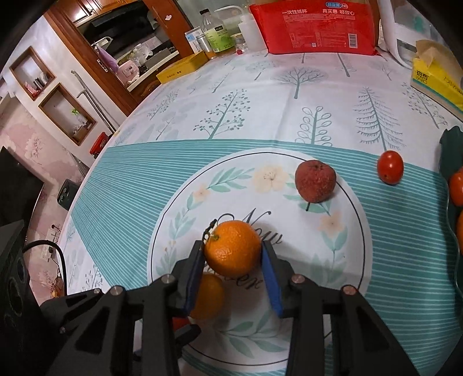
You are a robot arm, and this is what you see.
open gripper how much for the orange at [232, 250]?
=> I'd estimate 1.3 inches.
